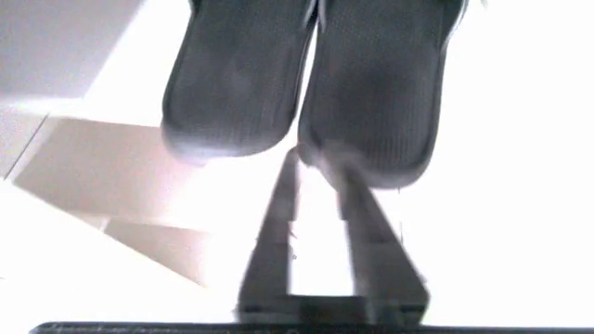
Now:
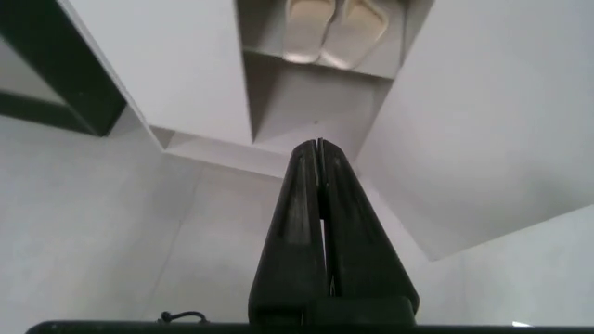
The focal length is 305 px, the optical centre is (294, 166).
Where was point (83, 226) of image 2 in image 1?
out of view
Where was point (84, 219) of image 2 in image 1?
out of view
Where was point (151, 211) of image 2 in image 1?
out of view
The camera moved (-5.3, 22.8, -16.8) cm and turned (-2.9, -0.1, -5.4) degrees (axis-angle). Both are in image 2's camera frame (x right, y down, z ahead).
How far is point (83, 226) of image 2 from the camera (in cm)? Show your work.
Same point in image 1: out of view, so can't triangulate
Estimated depth ~ 82.9 cm
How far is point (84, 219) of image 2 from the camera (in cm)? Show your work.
Same point in image 1: out of view, so can't triangulate
Estimated depth ~ 83.2 cm
